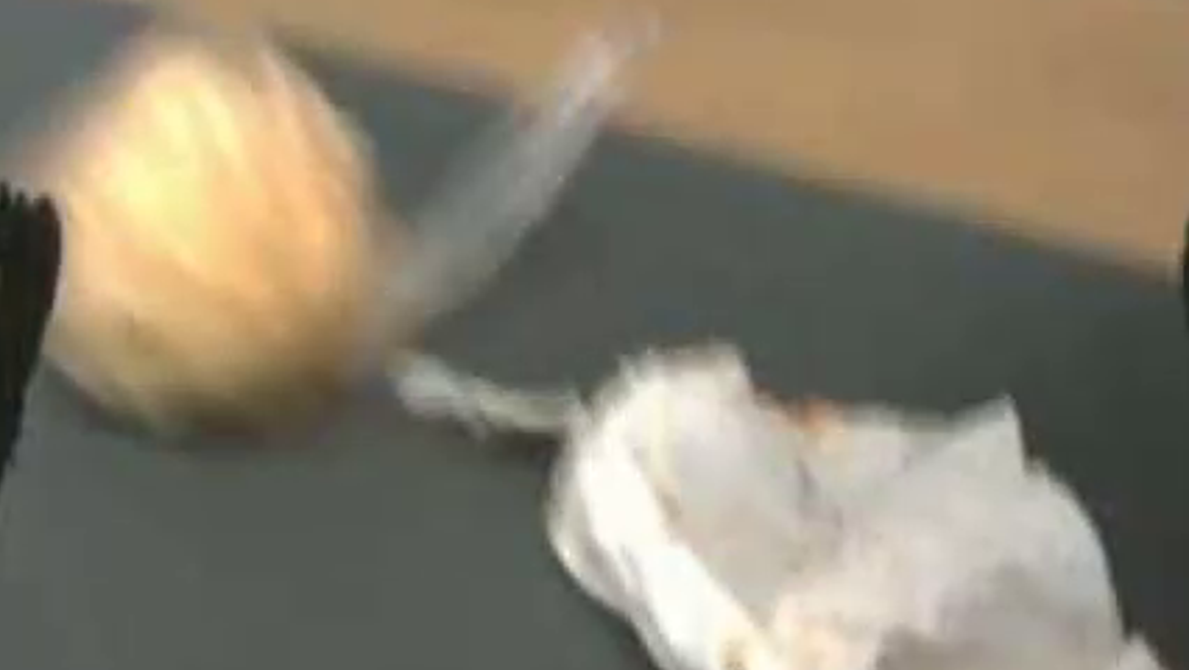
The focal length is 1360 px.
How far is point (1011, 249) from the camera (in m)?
0.398
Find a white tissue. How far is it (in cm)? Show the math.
Location: (872, 582)
Opposite edges: (551, 521), (1132, 635)
Apparent span = √((1132 - 551)² + (635 - 521)²) = 592 px
Physical span ≈ 11.2 cm
Distance = focal length · physical span / apparent span = 1360 · 11.2 / 592 = 25.7 cm
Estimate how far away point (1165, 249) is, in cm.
40.2
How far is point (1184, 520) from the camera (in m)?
0.306
